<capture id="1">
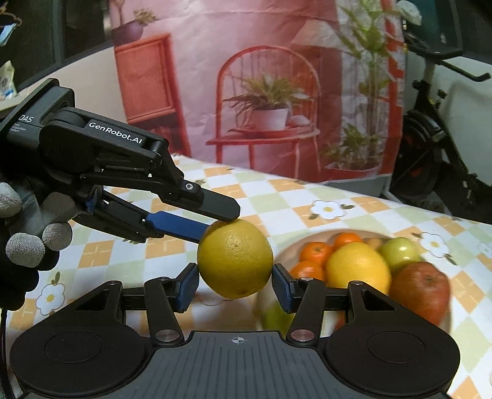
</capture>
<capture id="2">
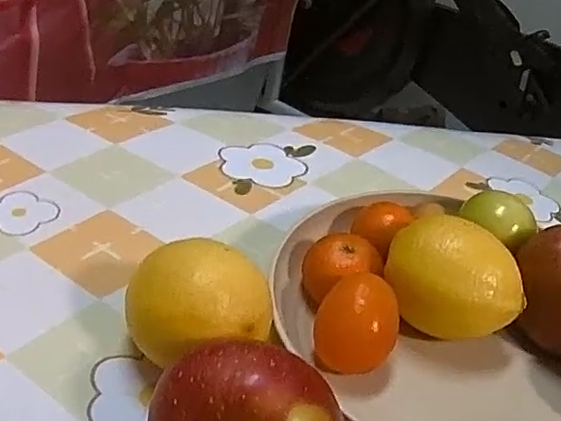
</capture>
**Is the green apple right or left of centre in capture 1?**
right

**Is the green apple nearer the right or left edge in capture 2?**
right

